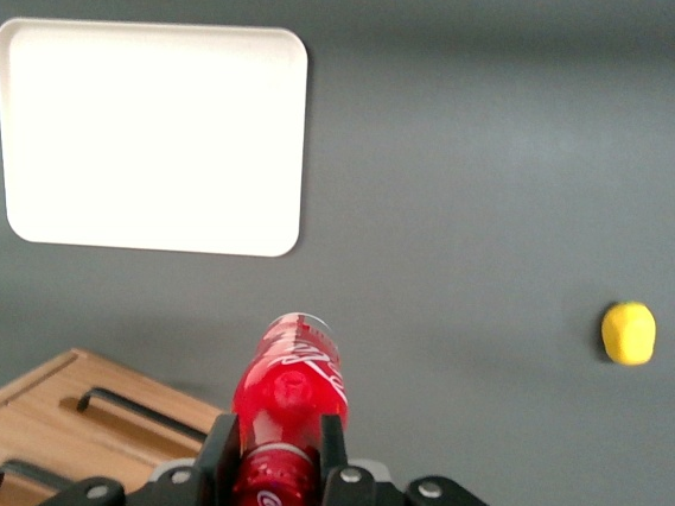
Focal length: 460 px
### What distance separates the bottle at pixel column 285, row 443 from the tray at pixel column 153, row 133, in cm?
around 51.1 cm

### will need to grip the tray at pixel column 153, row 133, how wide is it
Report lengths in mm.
around 272 mm

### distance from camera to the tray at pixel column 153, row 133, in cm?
around 56.5 cm

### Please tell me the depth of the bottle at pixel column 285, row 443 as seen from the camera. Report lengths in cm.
around 14.9 cm

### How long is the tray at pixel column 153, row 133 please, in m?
around 0.383 m

